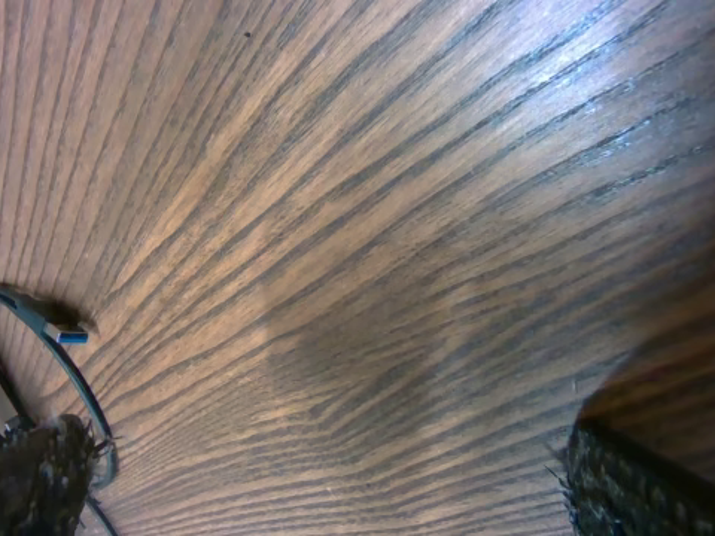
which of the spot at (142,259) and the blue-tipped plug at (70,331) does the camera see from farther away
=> the blue-tipped plug at (70,331)
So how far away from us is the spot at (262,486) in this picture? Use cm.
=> roughly 16.9 centimetres
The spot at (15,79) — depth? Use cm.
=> roughly 16.0 centimetres
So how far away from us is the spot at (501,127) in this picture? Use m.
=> roughly 0.084 metres
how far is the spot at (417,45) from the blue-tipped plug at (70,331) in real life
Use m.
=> roughly 0.192 metres
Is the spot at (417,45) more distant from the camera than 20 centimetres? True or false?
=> false
